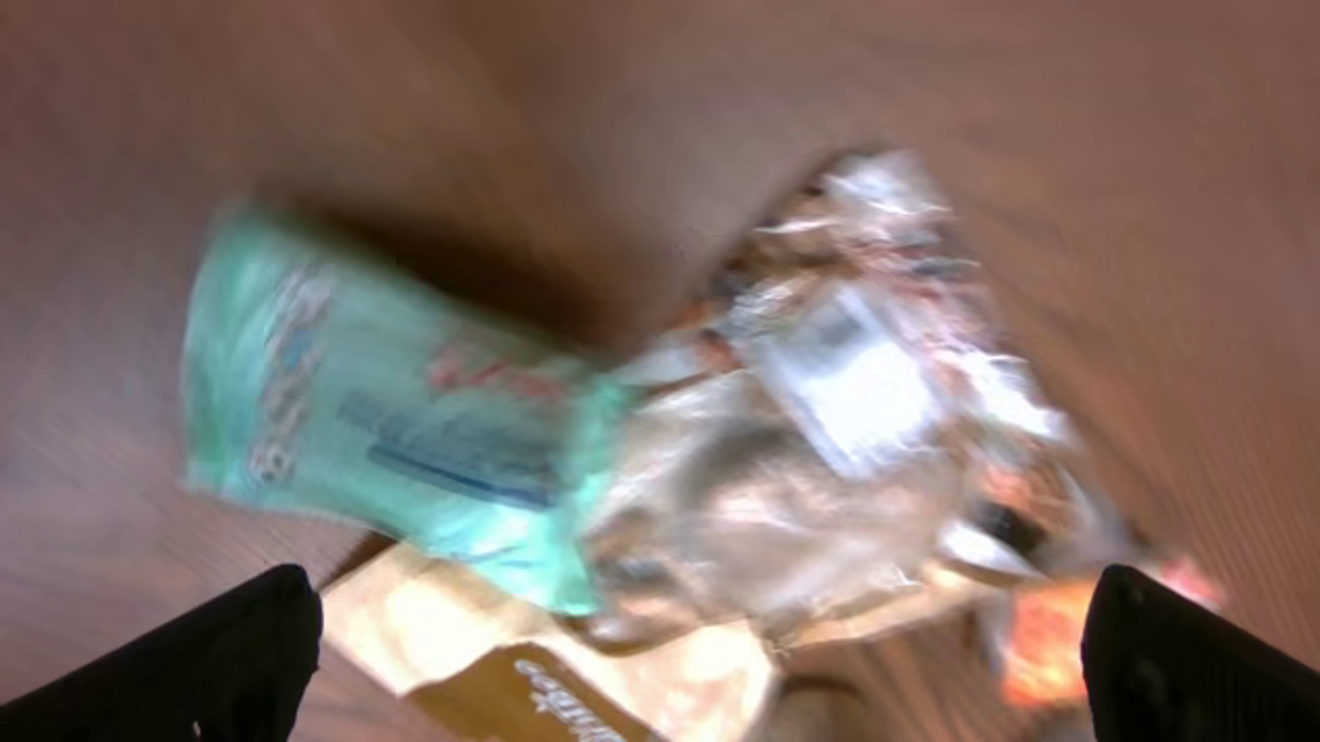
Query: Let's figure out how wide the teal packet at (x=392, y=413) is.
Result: 6.4 cm
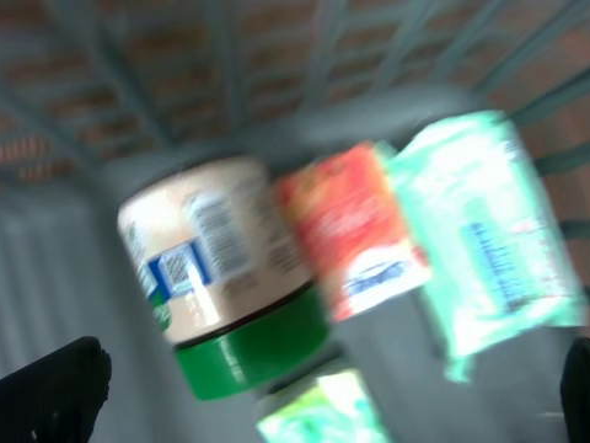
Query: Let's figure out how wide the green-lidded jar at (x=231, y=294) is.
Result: 5.8 cm
